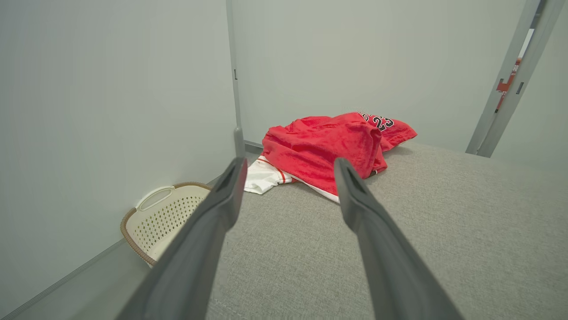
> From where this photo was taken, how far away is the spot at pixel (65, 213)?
44.0 cm
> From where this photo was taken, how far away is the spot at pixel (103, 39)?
42.6 cm
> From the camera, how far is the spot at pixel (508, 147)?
65.4 cm
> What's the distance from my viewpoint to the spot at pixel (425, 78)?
68.3 cm
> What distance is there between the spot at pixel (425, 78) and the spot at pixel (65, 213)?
102.1 cm
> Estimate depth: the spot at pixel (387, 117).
77.9 cm
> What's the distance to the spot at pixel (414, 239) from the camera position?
25.8 cm
